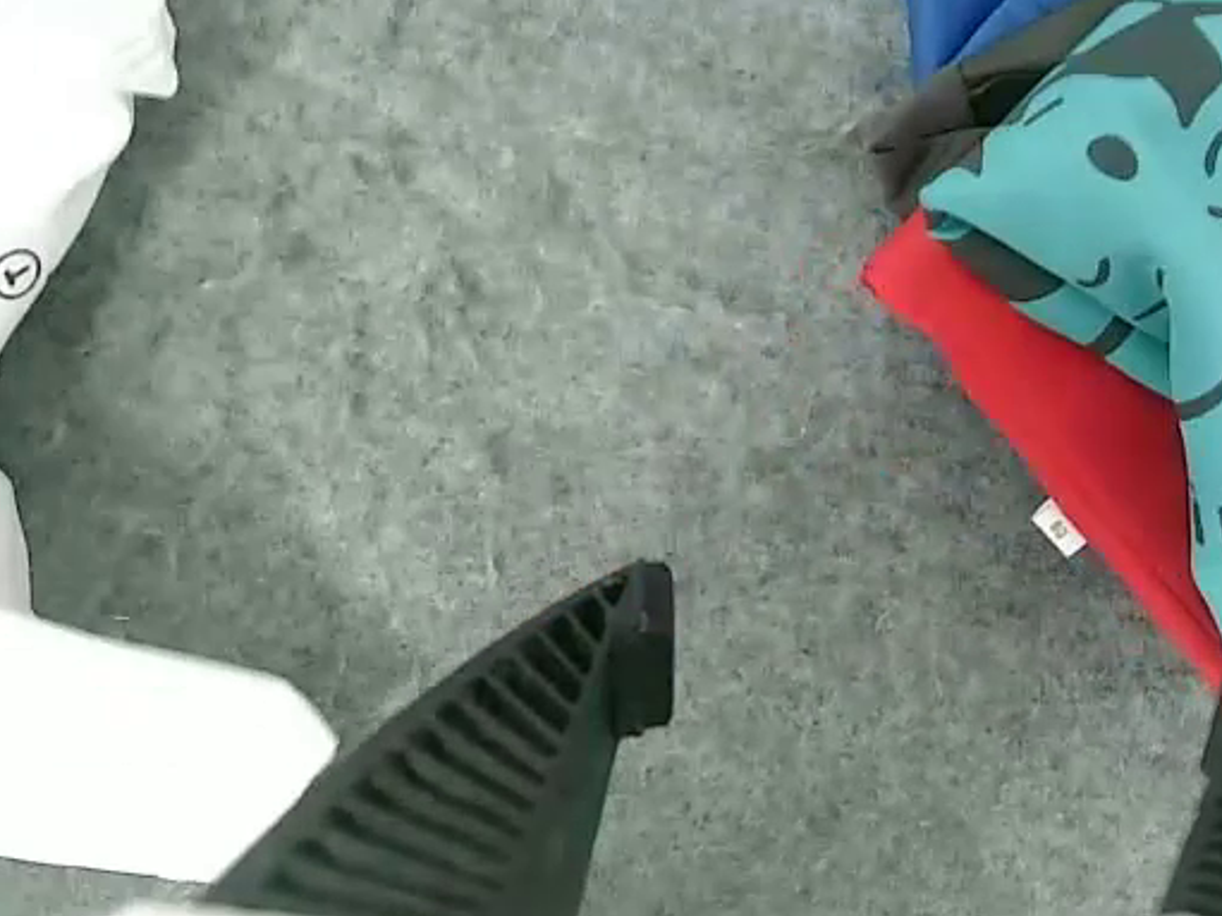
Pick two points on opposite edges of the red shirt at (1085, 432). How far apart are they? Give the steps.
True size ≈ 3.0 cm
Opposite edges: (1035, 475), (1141, 385)
Size in the image = √((1141 - 1035)² + (475 - 385)²) = 139 px
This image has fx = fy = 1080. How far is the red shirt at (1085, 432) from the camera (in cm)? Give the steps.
Distance from the camera = focal length · true size / size in the image = 1080 · 3.0 / 139 = 23.3 cm
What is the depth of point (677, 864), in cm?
29.1
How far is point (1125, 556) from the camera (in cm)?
24.1
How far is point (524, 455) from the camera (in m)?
0.284
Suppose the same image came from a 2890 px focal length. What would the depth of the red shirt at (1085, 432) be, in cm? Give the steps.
Distance from the camera = focal length · true size / size in the image = 2890 · 3.0 / 139 = 62.4 cm
